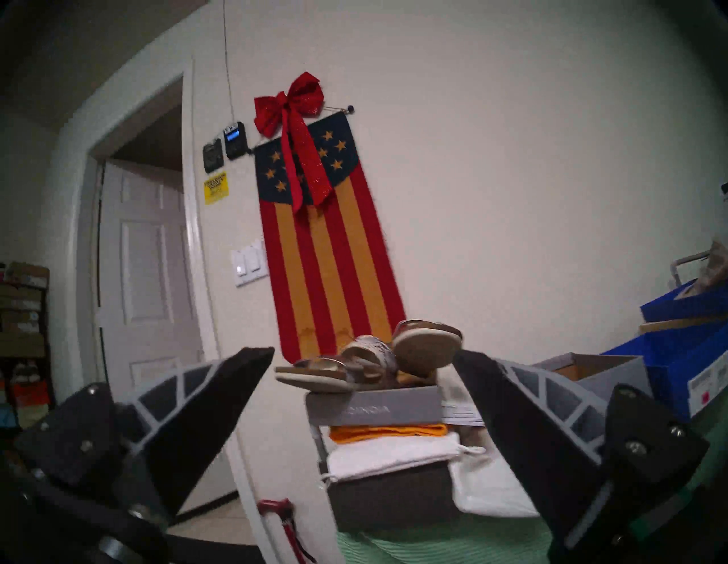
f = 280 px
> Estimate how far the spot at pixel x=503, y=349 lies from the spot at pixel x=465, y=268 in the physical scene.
8.4 inches
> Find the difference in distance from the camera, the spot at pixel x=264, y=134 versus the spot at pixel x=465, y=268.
7.9 inches
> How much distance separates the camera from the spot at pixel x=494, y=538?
12.2 inches
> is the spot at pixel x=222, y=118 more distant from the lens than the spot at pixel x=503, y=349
yes
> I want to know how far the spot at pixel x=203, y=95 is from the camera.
39.7 inches
